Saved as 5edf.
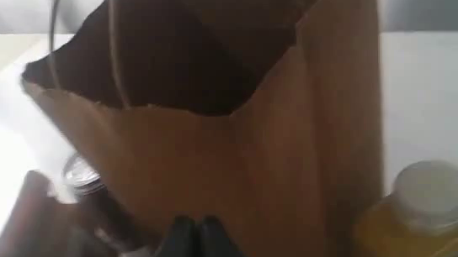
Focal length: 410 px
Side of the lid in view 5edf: right.
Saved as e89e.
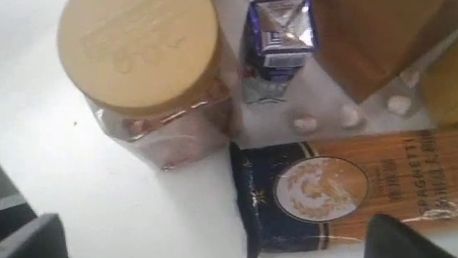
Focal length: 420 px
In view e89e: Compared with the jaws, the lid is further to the left in the image.
